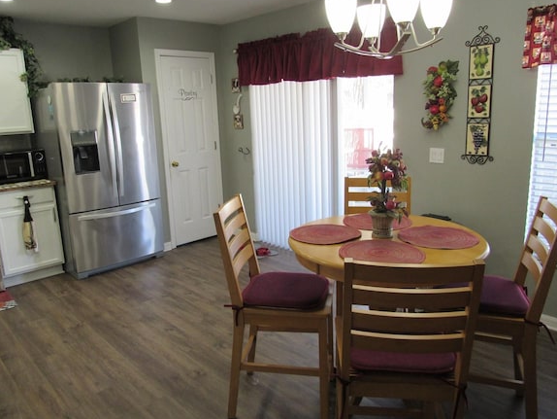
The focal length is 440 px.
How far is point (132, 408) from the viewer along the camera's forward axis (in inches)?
89.8

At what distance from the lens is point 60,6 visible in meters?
3.75

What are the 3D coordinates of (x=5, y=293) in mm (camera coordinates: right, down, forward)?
(-2383, 728, 3825)

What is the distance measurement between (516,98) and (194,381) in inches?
103

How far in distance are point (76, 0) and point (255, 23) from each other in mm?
1684

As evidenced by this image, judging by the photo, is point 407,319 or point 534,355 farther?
point 534,355

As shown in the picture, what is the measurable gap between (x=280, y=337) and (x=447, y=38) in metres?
2.36

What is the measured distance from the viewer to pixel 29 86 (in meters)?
4.02

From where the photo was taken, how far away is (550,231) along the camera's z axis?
1945 millimetres

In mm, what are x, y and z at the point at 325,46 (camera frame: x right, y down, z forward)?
(403, -1397, 3726)

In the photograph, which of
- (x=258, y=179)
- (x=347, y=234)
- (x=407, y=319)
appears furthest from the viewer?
(x=258, y=179)

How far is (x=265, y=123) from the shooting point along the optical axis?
462 cm

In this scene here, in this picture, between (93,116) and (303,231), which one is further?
(93,116)

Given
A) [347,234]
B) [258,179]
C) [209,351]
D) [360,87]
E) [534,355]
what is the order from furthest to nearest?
[258,179]
[360,87]
[209,351]
[347,234]
[534,355]

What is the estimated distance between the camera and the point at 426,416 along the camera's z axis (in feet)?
5.88

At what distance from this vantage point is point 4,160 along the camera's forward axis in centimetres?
394

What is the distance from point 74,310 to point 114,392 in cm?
127

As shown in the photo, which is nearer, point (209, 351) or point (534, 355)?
point (534, 355)

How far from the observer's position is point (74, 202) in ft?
13.0

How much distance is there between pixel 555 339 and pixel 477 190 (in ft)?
3.46

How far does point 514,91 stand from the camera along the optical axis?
278cm

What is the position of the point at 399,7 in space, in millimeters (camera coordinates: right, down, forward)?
(495, -826, 1778)

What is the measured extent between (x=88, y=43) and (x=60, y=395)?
3.72m
